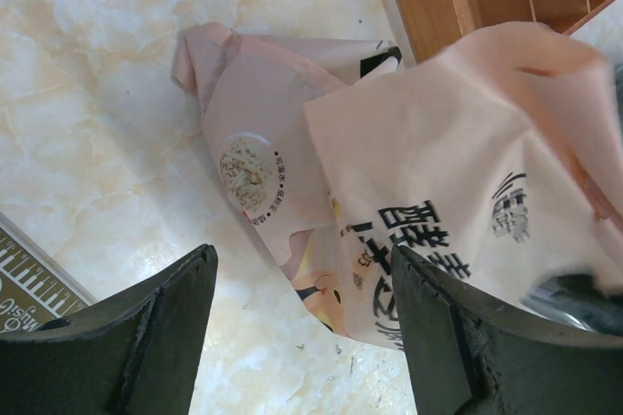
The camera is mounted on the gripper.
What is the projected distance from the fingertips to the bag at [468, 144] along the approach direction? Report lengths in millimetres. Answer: 29 mm
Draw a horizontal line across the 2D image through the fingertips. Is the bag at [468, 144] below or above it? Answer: above
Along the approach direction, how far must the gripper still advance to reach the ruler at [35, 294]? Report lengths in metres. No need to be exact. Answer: 0.01 m
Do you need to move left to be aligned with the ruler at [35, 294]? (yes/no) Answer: yes
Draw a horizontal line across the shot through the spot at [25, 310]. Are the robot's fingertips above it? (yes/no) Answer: yes
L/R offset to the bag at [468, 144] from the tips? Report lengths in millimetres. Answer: right: 63 mm
